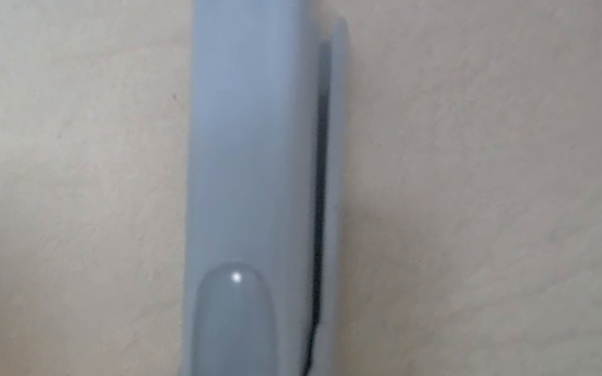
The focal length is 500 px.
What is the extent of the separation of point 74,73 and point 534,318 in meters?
0.123

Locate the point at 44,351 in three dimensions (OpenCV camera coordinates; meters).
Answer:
(-0.067, 0.040, 0.122)

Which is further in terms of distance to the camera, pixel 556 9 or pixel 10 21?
pixel 10 21

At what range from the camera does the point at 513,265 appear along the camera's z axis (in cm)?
10.6

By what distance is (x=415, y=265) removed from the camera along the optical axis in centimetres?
10.9

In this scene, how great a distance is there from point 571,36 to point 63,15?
123 millimetres

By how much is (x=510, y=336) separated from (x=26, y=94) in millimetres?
132

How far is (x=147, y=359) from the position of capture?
0.382ft

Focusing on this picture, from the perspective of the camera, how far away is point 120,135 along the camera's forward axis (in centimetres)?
12.7

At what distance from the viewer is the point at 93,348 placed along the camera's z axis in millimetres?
119

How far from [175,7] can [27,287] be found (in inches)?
3.08

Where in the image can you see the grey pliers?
(248, 152)

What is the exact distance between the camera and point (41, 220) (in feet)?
0.419

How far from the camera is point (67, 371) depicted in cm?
12.0

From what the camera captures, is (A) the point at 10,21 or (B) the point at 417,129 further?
(A) the point at 10,21

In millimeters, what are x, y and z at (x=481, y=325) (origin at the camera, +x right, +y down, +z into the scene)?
(37, 27, 105)

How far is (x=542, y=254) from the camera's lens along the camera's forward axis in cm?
10.6
